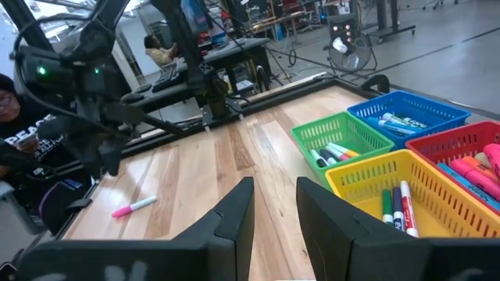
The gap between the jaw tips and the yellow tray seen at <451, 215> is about 10.2 inches.
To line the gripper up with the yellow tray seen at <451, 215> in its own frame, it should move 7.9 inches right and 4.3 inches down.
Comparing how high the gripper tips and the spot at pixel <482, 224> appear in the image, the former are higher.
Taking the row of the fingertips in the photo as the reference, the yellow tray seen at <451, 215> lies below it.
